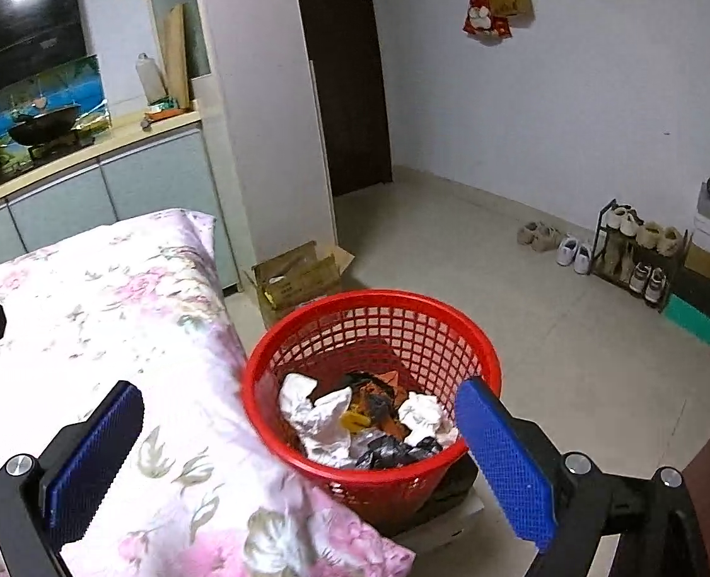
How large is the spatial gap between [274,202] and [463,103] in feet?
4.440

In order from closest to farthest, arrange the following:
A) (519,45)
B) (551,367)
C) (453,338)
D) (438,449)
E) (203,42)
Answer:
1. (438,449)
2. (453,338)
3. (203,42)
4. (551,367)
5. (519,45)

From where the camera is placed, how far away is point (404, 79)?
2.161 m

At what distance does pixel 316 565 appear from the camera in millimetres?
178

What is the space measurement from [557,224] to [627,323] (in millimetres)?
731

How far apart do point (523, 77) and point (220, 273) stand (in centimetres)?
168.8

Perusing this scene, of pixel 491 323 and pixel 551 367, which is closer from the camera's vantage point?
pixel 551 367

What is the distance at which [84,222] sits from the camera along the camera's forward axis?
1.073 metres

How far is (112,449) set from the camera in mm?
78

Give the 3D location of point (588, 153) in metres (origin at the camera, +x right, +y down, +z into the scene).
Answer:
(1.106, -0.599, 1.485)

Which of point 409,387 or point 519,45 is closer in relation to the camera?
point 409,387

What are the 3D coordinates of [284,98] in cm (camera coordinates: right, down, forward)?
(-20.4, -58.3, 107.8)

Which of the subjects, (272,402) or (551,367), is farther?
(551,367)

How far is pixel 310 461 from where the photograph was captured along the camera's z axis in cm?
23.3

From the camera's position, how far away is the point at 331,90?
6.870 feet

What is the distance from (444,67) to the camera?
1.892 meters

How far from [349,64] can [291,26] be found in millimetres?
1234

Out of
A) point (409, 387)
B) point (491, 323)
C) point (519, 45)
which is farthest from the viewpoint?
point (519, 45)

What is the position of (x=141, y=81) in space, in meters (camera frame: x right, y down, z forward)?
(-0.932, -0.943, 1.371)

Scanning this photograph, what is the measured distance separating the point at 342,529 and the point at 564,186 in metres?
1.911

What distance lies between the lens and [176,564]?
15.6 cm

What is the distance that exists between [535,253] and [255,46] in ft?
4.742

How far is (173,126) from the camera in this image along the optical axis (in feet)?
3.740
